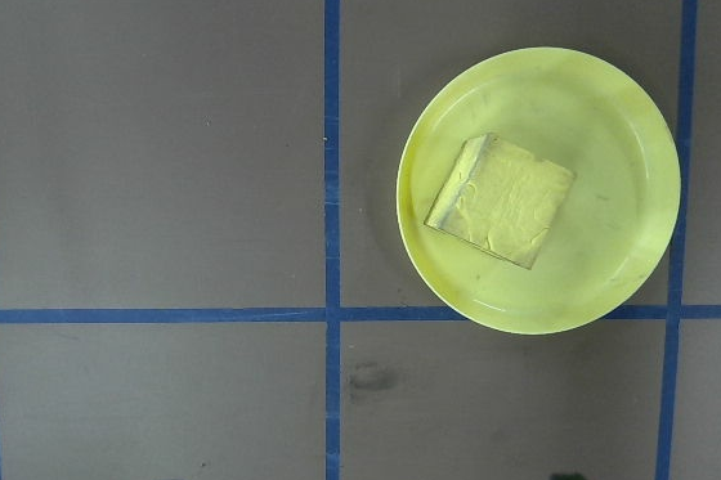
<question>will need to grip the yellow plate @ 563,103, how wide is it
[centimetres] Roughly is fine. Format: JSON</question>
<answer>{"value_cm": 18}</answer>
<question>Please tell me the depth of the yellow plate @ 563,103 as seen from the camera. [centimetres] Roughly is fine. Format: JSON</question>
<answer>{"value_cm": 39}</answer>
